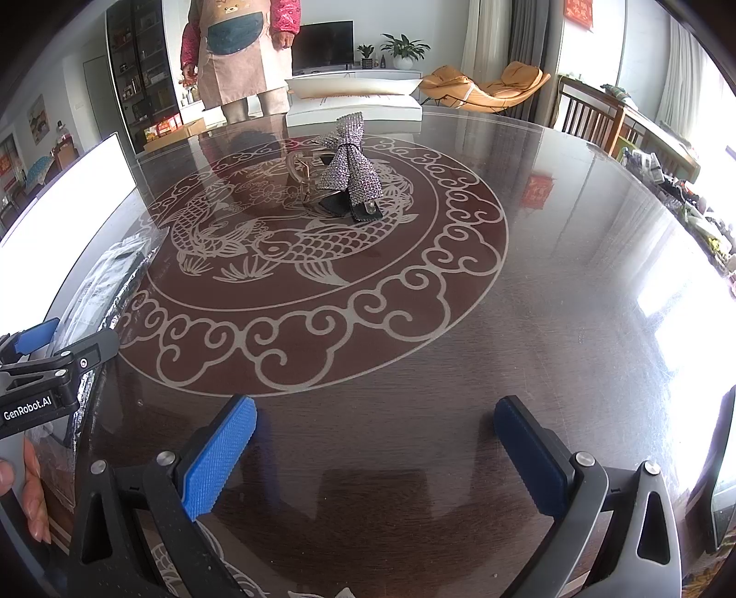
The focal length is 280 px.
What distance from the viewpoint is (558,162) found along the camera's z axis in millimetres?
314

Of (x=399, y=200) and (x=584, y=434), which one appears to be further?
(x=399, y=200)

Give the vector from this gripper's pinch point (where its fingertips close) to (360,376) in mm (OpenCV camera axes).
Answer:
(-6, -9, 3)

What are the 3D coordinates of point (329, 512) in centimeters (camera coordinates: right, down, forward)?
(-1.8, 8.1, 9.6)

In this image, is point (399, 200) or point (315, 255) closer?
point (315, 255)

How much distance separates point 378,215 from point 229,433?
0.572ft

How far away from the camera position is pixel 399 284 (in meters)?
0.165

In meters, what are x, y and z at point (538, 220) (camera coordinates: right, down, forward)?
(0.148, -0.086, 0.211)

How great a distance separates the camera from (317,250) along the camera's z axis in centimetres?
18.2

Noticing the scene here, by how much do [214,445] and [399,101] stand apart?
500 mm

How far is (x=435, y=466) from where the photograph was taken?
0.352 ft

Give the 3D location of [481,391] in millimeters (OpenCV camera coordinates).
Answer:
(53, 36, 127)

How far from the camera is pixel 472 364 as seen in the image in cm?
13.5

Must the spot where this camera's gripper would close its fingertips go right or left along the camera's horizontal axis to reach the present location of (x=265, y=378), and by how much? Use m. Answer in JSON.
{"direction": "left", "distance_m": 0.053}

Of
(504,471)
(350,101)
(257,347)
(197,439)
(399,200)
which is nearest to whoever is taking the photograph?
(197,439)

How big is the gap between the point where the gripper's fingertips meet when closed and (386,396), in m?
0.006

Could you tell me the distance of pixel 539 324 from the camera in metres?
0.149

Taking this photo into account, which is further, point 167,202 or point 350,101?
point 350,101

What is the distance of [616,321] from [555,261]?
67 millimetres

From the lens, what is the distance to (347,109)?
0.349 meters

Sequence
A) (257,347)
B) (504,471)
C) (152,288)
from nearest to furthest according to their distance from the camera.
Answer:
(504,471) → (257,347) → (152,288)

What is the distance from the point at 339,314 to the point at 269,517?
0.108m

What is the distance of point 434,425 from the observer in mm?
118

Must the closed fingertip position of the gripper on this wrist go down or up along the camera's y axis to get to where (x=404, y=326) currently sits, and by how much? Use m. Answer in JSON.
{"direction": "up", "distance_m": 0.032}

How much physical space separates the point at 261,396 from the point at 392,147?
0.299m

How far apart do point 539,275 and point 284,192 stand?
0.716 ft

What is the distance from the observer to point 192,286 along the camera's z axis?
16.5 centimetres
